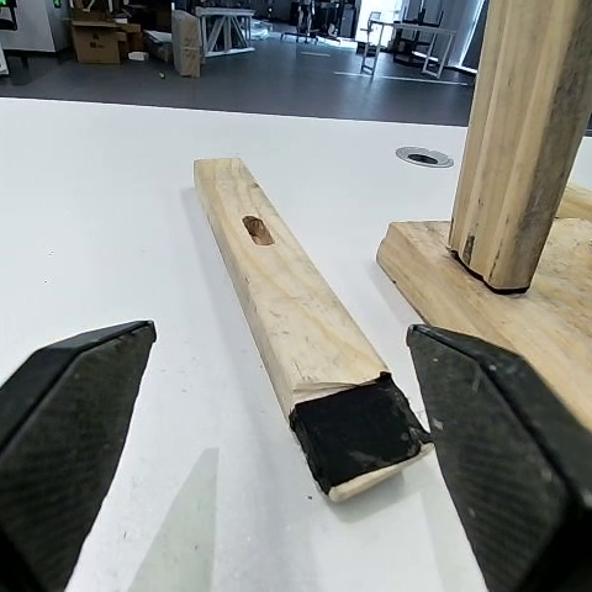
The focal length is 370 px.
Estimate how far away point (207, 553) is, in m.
0.10
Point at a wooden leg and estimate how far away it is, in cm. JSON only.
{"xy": [545, 49], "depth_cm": 11.6}
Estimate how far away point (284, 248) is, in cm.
18.0
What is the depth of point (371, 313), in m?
0.18
